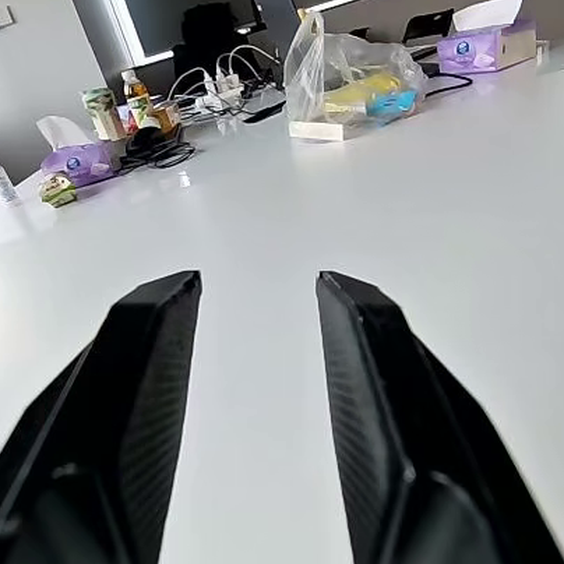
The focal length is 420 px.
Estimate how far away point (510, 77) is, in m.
0.605
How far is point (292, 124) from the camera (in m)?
0.615
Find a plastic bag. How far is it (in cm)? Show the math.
Pixel: (346, 80)
Edge pixels: (285, 65), (424, 75)
Apparent size = √((424 - 285)² + (75 - 65)²) = 139 px
Real size ≈ 20.3 cm
Distance = focal length × real size / apparent size = 420 × 20.3 / 139 = 61.3 cm
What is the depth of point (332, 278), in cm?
9.3
